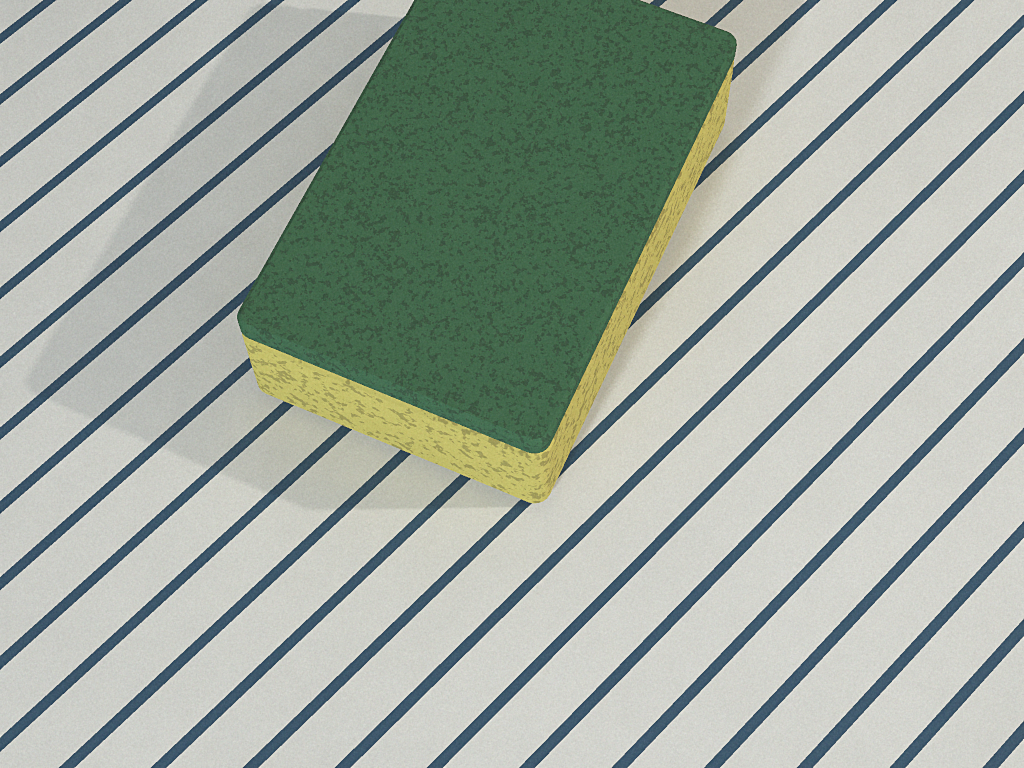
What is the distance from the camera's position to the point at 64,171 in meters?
0.457

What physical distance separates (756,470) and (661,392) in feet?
0.090

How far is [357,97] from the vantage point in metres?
0.464

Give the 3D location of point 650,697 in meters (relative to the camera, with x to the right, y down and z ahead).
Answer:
(0.029, 0.065, 0.402)

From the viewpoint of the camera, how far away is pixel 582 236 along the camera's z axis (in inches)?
16.07

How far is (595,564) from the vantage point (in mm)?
414

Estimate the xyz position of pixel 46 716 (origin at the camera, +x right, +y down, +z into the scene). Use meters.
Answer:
(-0.096, 0.068, 0.402)

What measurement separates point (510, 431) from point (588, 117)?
0.247 feet

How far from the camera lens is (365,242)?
0.408m

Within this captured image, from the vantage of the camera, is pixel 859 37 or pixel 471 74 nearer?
pixel 471 74

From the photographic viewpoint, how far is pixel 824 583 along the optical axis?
1.351ft

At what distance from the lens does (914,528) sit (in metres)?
0.417

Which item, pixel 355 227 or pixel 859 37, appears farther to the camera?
pixel 859 37

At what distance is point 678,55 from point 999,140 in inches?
3.33

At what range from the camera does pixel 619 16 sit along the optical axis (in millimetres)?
431

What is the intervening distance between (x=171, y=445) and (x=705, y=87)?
140mm

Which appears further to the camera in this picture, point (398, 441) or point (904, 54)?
point (904, 54)
